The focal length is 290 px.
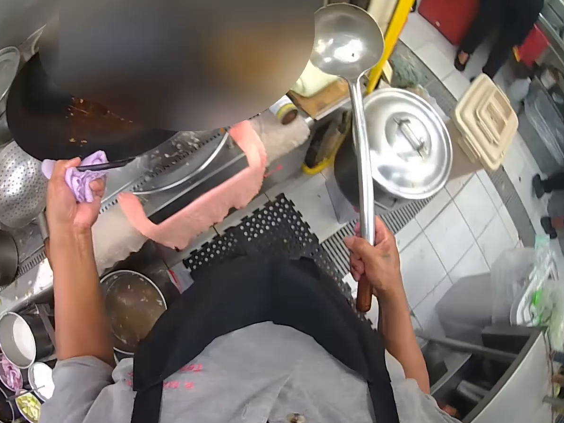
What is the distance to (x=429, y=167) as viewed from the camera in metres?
0.81

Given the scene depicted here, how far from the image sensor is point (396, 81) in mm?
1467

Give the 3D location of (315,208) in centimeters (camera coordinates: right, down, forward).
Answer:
(16.2, -1.2, 139.6)

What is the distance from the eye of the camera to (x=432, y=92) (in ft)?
5.10

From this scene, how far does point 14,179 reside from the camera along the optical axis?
0.57 meters

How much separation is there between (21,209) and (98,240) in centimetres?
31.5

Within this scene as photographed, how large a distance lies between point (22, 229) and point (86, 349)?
0.56m

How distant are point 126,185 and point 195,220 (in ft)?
0.65

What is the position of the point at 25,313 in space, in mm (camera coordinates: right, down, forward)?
(-679, 306, 527)

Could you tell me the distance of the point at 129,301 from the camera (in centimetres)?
79.7

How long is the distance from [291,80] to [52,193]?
0.67m

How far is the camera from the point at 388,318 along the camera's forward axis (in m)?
0.42

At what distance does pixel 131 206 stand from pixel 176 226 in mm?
127

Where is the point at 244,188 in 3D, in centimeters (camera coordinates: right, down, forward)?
(-9.3, -5.8, 72.0)

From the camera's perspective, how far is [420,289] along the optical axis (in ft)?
4.53

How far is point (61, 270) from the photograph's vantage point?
29.6 cm

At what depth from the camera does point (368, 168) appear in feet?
1.46
